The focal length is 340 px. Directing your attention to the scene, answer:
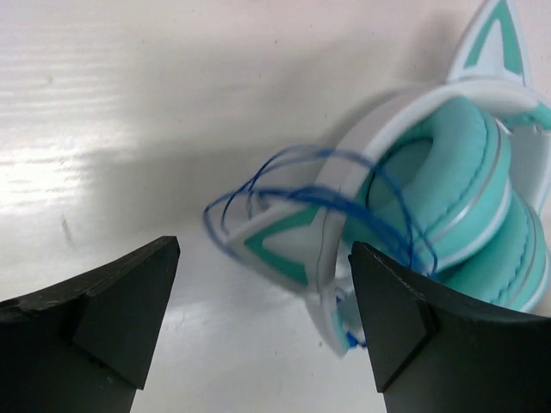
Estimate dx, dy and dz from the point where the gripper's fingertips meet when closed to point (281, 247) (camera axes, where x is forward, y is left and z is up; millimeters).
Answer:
(5, -9, -1)

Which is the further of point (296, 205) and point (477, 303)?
point (296, 205)

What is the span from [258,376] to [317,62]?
190mm

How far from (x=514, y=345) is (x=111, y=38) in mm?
179

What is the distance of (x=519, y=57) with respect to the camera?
162 millimetres

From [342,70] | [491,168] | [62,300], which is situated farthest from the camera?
[342,70]

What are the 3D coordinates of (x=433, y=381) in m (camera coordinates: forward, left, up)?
(0.073, -0.034, -0.037)

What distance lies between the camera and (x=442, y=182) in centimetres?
13.5

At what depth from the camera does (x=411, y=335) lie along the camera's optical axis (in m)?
0.083

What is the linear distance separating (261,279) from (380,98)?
12.8 cm

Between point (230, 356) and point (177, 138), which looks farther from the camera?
point (230, 356)

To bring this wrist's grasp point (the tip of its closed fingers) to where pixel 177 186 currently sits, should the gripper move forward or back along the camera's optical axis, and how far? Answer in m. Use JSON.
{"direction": "forward", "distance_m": 0.024}

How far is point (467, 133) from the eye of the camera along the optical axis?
5.44 inches

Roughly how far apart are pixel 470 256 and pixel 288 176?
9.9cm

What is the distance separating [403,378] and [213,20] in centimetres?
16.8

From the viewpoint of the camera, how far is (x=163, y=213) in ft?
0.571

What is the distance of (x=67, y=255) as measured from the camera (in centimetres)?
16.4

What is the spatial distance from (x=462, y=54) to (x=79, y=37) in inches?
6.73

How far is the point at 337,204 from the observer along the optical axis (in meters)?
0.142

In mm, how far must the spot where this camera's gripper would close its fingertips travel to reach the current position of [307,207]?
27

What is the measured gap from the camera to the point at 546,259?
163 millimetres

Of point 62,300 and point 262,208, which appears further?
point 262,208

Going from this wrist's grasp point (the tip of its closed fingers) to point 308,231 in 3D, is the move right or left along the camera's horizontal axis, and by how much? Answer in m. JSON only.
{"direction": "right", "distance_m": 0.020}

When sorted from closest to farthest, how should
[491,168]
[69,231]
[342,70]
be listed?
[491,168] < [69,231] < [342,70]

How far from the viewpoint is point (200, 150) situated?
174mm

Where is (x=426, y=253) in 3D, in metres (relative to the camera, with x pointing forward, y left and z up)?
(0.136, -0.061, -0.018)

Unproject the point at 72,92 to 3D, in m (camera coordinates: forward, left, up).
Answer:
(0.151, 0.091, 0.053)
